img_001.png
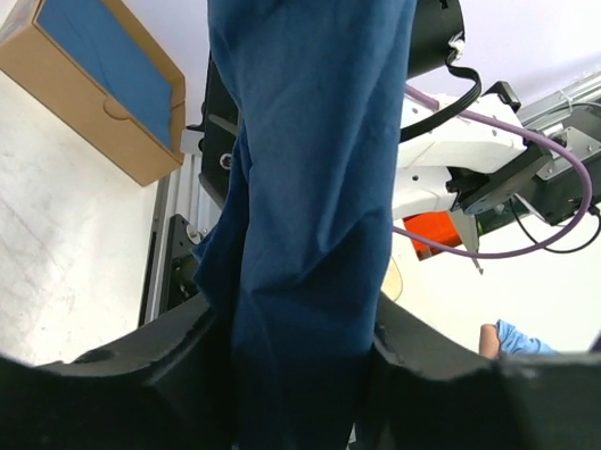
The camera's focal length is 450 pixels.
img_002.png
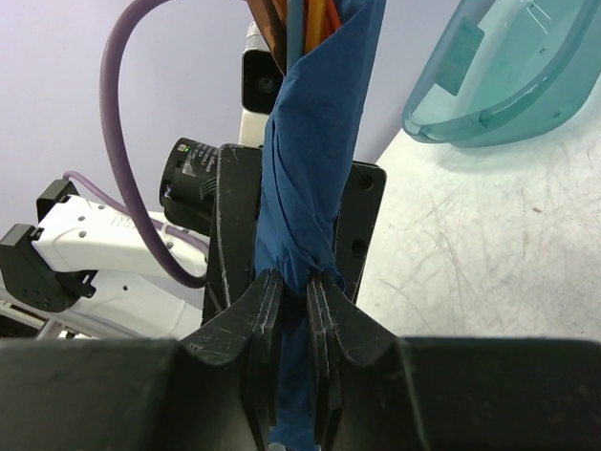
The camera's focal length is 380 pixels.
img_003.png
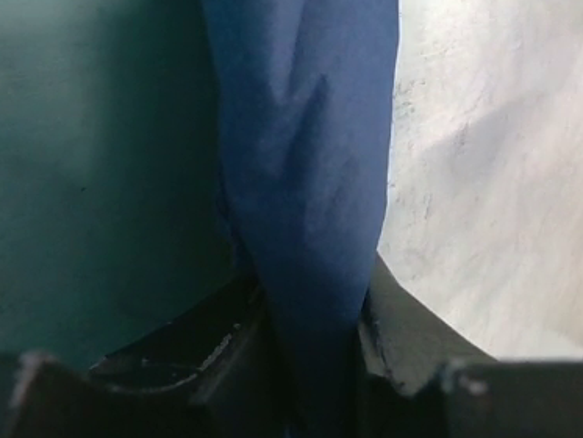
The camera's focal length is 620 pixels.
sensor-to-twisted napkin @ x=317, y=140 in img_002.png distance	0.12 m
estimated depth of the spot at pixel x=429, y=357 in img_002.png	0.03 m
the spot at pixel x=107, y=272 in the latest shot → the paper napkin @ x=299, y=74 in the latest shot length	0.06 m
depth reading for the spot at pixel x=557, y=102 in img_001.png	0.75 m
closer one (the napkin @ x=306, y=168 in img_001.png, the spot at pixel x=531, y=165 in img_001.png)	The napkin @ x=306, y=168 in img_001.png
